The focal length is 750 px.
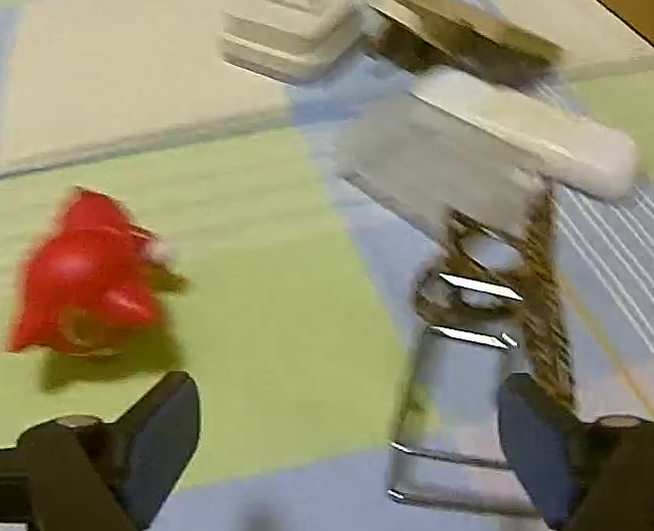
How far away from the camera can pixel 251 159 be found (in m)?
0.330

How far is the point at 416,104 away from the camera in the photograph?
0.342m

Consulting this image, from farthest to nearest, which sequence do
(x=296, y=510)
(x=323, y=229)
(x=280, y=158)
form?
(x=280, y=158)
(x=323, y=229)
(x=296, y=510)

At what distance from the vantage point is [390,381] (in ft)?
0.824

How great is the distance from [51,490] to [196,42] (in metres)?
0.348

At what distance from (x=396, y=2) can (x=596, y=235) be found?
0.150 m

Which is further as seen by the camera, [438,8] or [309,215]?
[438,8]

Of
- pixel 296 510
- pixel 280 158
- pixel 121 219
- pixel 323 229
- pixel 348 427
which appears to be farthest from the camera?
pixel 280 158

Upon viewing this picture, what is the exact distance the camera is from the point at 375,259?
11.40 inches

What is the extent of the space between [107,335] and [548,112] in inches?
8.67

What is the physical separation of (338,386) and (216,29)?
0.793 ft

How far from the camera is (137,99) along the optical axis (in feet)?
1.180

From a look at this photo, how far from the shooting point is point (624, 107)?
1.194 feet

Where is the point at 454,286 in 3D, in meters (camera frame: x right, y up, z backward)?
(0.047, -0.008, -0.272)

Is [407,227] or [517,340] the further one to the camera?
[407,227]

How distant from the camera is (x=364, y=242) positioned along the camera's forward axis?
29.7cm

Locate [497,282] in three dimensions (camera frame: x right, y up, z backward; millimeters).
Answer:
(62, -7, -268)

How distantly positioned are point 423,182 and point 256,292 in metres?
0.089

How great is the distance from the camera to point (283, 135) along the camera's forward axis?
34.1cm

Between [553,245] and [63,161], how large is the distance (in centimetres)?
21.9

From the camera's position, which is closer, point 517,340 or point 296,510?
point 296,510

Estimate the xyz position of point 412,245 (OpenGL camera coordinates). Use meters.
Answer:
(0.034, 0.008, -0.296)

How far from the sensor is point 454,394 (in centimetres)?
24.7
